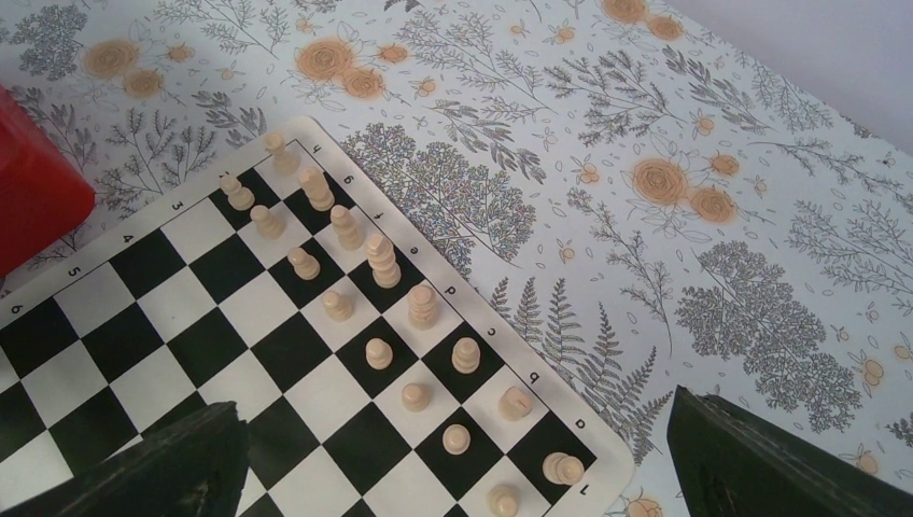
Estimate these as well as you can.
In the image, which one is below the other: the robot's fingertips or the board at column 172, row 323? the robot's fingertips
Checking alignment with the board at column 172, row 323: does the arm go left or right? left
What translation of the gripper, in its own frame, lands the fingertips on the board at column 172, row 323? left: 186 mm, down: 86 mm and forward: 167 mm
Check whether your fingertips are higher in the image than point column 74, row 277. nope
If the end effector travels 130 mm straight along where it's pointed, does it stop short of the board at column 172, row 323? yep
